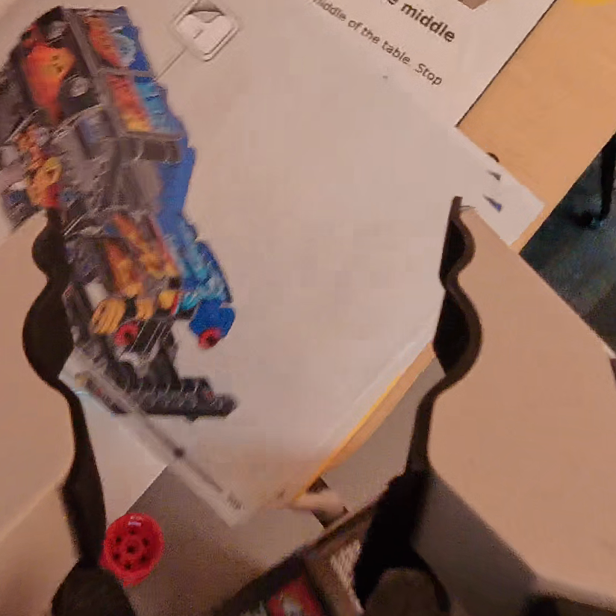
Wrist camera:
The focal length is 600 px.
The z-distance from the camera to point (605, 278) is 75.5 inches.
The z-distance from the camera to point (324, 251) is 7.4 inches.
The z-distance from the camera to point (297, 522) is 14.4 inches.
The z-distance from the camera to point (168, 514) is 13.3 inches.
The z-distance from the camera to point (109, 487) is 13.0 inches.
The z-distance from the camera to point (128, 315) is 7.2 inches.
